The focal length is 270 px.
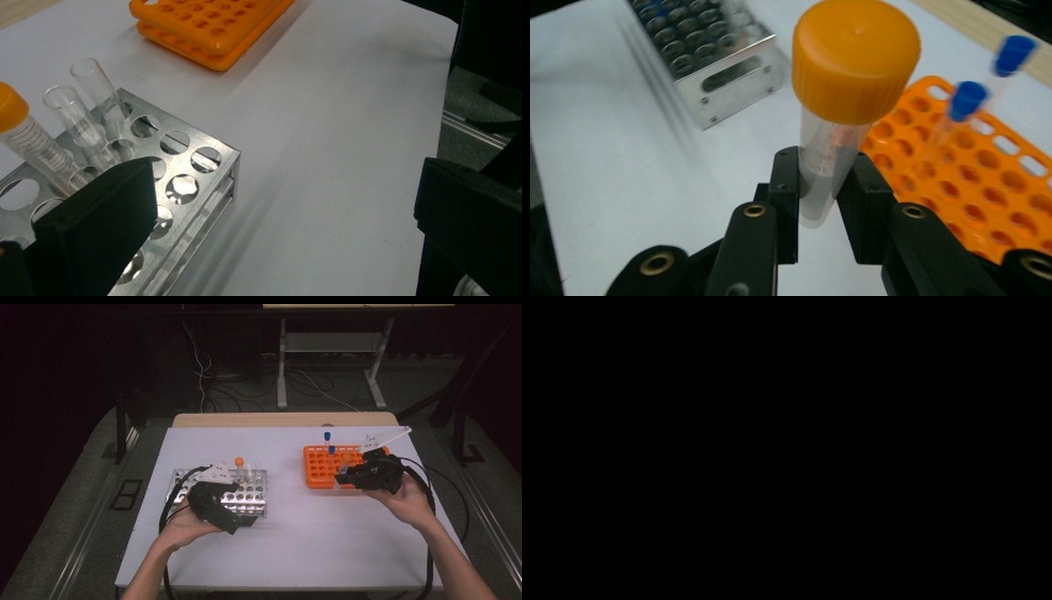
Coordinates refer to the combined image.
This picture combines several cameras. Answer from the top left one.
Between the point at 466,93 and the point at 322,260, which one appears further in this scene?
the point at 466,93

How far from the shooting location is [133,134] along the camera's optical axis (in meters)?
0.17

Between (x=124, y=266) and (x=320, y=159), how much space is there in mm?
219

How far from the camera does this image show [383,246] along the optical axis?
0.23m

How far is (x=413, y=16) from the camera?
0.44 meters

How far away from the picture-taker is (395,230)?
23.8 centimetres

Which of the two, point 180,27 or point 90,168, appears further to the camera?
point 180,27

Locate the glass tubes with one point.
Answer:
(75, 118)

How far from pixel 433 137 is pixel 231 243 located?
25.5 centimetres

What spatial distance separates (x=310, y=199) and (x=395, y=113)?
16.2 cm

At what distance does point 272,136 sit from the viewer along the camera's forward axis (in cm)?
27.5

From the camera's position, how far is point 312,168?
0.856ft

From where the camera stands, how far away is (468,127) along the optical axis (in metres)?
1.23

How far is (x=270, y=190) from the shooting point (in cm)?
24.2

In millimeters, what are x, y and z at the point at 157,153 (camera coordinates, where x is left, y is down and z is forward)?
(64, 3, 163)

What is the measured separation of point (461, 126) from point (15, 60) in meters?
1.53

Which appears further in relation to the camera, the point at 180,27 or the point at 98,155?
the point at 180,27

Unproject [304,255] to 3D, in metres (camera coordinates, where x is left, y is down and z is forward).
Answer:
(-0.035, 0.087, 0.215)
